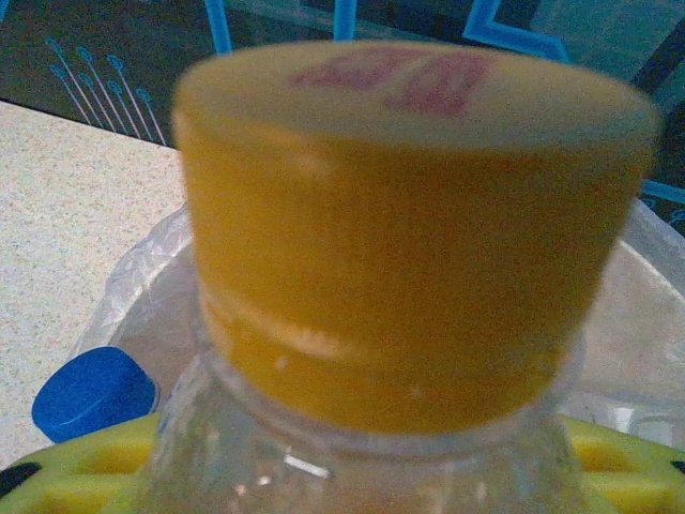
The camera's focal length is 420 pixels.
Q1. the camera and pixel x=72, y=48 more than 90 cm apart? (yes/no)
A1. No

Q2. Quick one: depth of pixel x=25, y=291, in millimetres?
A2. It's roughly 464 mm from the lens.

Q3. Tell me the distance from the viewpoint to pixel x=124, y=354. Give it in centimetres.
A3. 13.3 cm.

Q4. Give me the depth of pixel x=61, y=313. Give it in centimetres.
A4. It's about 45.6 cm away.

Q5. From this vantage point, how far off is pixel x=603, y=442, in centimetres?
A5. The camera is 7.0 cm from pixel x=603, y=442.

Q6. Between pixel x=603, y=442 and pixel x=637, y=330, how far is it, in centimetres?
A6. Around 16.0 cm, point to point.

